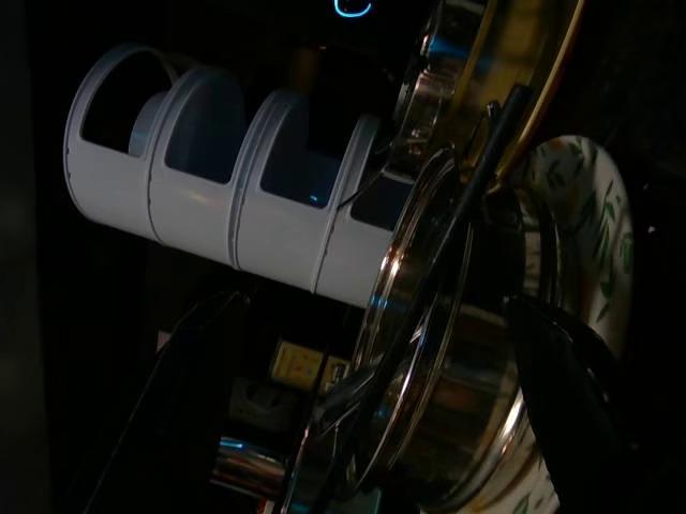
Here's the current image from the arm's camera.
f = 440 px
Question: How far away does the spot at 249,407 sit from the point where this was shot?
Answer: 63.8 centimeters.

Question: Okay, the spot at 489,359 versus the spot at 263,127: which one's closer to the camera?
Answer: The spot at 489,359.

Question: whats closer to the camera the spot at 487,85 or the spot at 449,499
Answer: The spot at 449,499.

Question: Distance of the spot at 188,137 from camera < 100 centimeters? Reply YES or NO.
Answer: YES.

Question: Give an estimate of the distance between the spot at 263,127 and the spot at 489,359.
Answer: 38.9 centimeters.

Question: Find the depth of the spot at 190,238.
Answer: 49.7 centimeters.

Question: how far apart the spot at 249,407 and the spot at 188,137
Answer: 39.1 centimeters.

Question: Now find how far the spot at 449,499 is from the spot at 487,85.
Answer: 21.6 centimeters.

